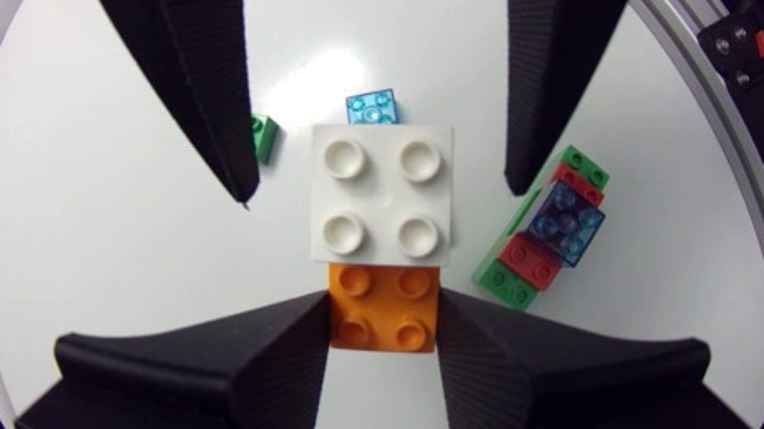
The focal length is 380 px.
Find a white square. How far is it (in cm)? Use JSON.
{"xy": [381, 223], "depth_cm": 8.2}
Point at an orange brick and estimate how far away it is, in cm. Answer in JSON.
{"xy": [384, 295], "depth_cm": 10.0}
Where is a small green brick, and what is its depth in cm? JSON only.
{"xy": [266, 127], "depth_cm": 24.5}
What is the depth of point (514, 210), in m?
0.231
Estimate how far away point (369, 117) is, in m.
0.233
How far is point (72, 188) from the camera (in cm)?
28.7
